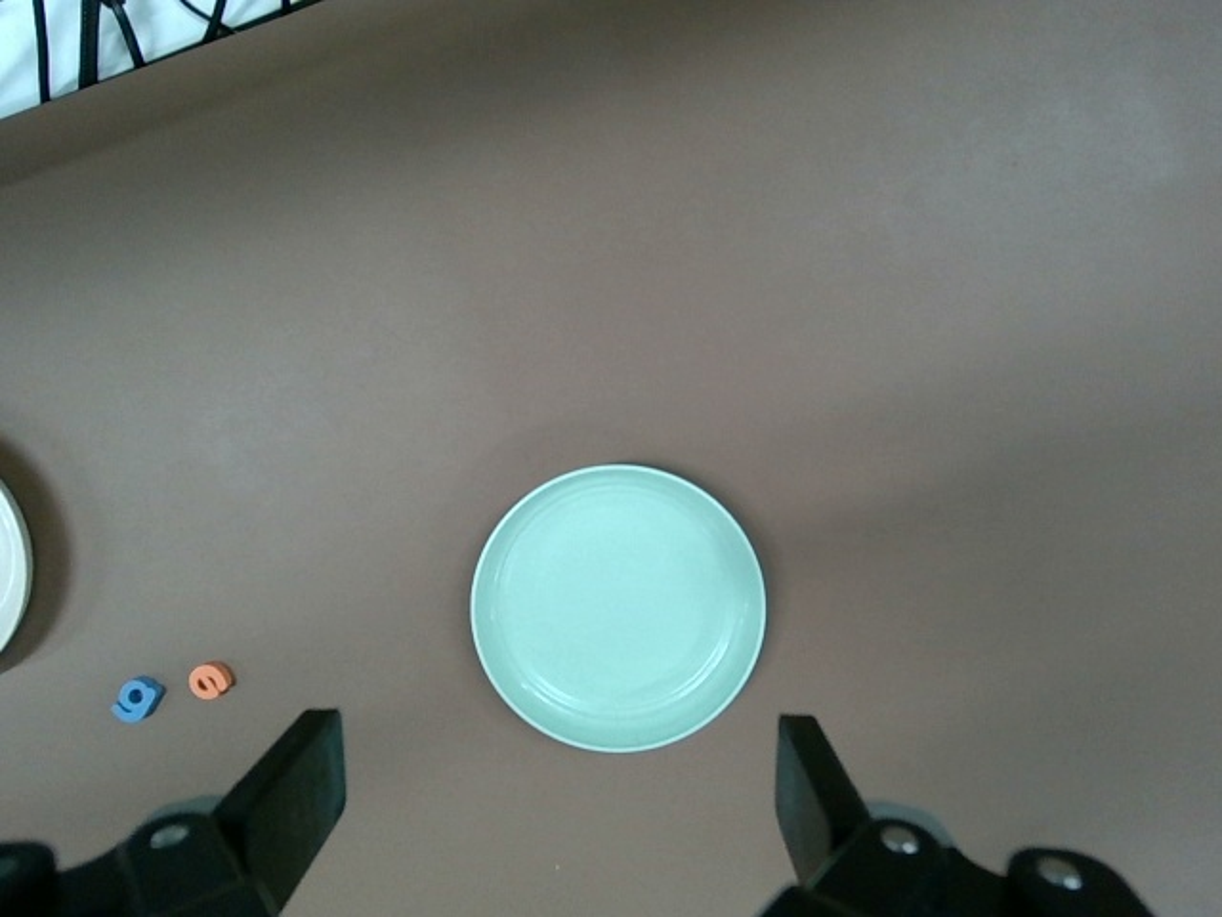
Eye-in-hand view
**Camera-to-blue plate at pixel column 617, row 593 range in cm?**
~51.6 cm.

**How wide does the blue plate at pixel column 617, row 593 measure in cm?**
~19.8 cm.

